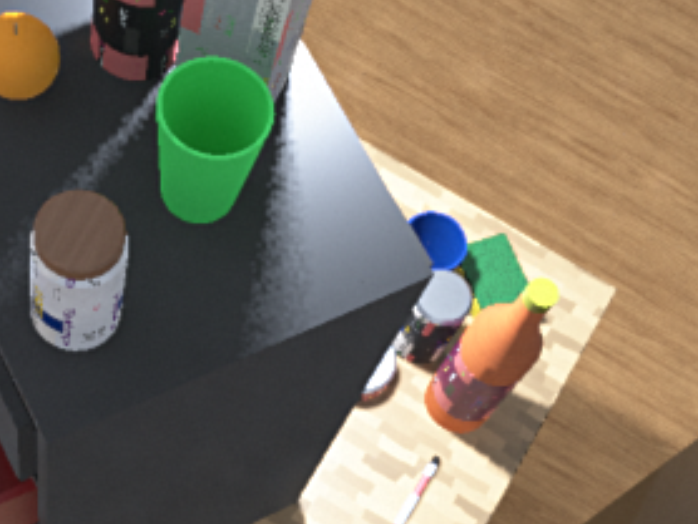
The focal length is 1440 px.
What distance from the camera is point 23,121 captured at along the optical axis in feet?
3.360

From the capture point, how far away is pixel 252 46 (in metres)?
0.959

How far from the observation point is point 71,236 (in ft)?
2.803

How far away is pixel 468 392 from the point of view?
1525 mm

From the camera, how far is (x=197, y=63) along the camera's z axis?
943mm

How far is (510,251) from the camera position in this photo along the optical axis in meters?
1.700

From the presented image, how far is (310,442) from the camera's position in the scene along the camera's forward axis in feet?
4.324
